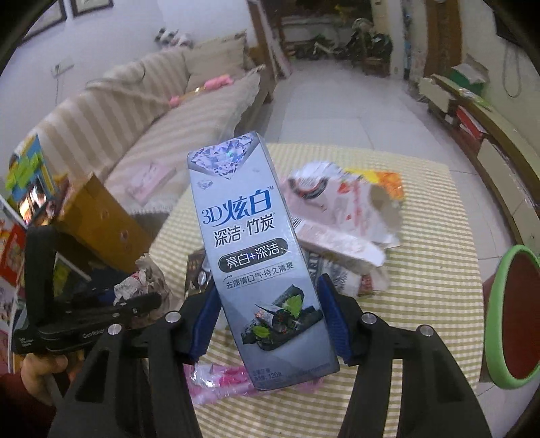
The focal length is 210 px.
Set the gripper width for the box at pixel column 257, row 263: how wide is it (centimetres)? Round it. around 5 centimetres
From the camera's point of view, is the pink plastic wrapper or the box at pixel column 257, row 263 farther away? the pink plastic wrapper
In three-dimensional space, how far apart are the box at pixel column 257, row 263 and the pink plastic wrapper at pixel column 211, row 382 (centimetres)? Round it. around 17 centimetres
